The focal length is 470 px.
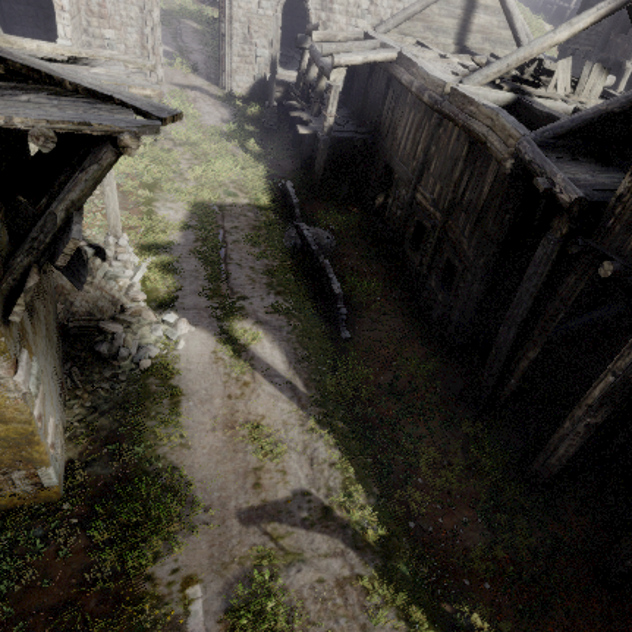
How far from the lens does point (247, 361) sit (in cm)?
1202

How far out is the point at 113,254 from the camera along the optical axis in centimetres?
1385

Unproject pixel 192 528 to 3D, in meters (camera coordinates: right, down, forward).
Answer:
(-2.27, 3.97, 8.47)

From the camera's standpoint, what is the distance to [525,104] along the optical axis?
14.5 meters

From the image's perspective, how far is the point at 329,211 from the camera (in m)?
19.9

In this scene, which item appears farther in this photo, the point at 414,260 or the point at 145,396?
the point at 414,260

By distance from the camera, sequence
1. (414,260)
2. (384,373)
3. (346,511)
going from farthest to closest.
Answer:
(414,260)
(384,373)
(346,511)

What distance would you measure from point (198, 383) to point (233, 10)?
75.8 ft

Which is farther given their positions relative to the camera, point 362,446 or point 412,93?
point 412,93

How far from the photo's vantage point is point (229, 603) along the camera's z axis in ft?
24.5

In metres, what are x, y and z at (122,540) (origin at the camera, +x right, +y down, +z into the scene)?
(-3.47, 4.07, 8.28)

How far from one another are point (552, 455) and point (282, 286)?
9084mm

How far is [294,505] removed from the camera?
9.10 m

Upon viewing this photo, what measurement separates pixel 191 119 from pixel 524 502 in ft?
73.9

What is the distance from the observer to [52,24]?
2488cm

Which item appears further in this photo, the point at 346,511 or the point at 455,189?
the point at 455,189

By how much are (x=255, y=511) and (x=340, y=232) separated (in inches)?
481

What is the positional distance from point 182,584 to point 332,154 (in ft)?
68.9

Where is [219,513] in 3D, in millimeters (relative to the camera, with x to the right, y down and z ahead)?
(-1841, 3824, 8749)

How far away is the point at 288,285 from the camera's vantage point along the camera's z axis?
14.7 meters

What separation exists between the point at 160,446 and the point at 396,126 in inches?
554

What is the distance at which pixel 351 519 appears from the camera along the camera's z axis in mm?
8962

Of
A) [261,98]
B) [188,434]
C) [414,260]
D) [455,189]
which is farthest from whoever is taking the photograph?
[261,98]
